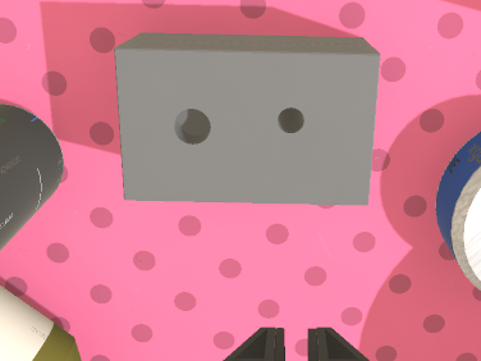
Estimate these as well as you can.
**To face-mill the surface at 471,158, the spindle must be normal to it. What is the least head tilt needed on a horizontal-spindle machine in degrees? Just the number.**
0

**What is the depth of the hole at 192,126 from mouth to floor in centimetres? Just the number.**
1.1

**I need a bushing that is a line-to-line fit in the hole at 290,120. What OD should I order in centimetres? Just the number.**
1.0

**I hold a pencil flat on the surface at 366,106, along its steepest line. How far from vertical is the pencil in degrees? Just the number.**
90

